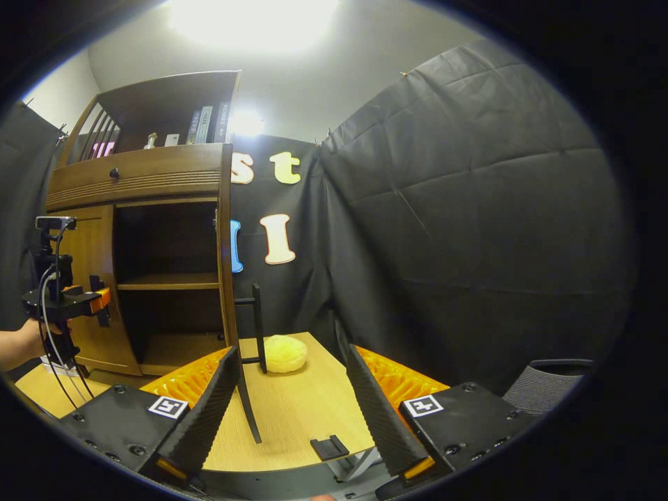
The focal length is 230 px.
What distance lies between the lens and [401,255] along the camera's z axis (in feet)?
2.67

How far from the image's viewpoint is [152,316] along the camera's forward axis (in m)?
0.64

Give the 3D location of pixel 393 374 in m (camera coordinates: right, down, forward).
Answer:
(0.036, 0.075, 0.102)

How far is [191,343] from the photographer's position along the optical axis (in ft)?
2.00

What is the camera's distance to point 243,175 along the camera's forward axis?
3.919 feet

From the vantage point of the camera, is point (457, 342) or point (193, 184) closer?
point (193, 184)

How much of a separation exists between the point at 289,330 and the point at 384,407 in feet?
4.45

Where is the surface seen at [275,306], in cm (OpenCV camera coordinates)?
(-33.9, 38.1, 126.1)

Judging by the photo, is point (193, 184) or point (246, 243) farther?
point (246, 243)

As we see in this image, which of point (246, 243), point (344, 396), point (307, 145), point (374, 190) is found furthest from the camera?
point (307, 145)

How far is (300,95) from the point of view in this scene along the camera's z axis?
1289mm

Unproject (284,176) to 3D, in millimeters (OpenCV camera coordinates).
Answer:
(-304, -553, 1363)

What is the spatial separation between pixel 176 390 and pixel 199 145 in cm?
56.0

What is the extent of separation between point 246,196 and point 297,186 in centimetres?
34.6

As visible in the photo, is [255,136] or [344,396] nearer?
[344,396]

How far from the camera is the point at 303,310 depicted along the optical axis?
4.415 ft

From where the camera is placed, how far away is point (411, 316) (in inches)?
31.24

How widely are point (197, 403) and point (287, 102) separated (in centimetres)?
187.4

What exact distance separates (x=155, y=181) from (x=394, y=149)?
828 mm

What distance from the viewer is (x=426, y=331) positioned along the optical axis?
713 millimetres

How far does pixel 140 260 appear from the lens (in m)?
0.60

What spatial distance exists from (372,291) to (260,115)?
154.9cm

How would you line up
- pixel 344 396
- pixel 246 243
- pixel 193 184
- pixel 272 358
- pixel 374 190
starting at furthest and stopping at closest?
pixel 246 243
pixel 374 190
pixel 272 358
pixel 344 396
pixel 193 184
